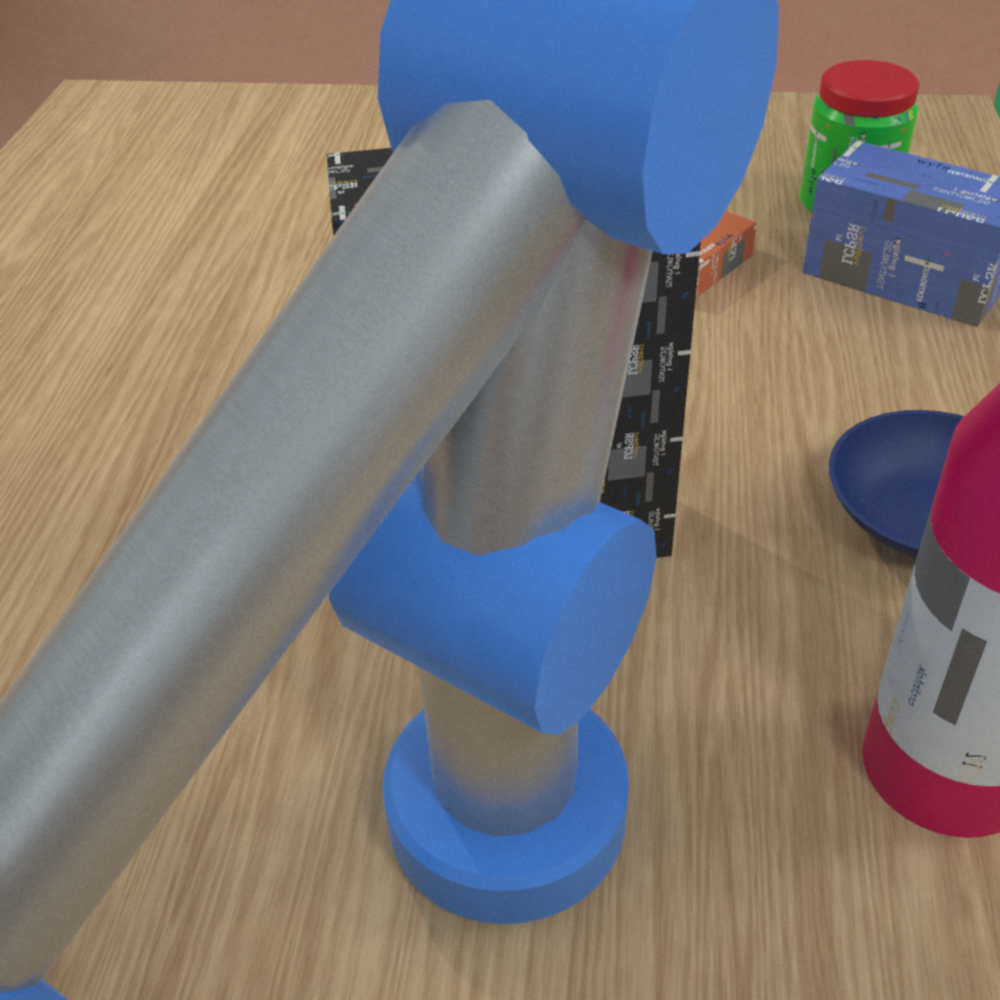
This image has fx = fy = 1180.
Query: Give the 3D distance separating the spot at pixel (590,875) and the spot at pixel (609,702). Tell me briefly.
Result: They're about 106 mm apart.
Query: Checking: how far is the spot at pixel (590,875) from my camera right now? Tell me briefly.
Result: The spot at pixel (590,875) sits about 492 mm away.
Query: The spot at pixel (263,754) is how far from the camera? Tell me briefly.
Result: Maybe 564 mm.
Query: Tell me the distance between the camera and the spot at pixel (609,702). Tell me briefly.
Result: 580 mm, roughly.
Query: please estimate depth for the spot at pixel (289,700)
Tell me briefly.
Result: That's 587 mm.
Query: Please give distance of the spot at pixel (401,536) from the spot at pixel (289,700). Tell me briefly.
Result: 218 mm or so.
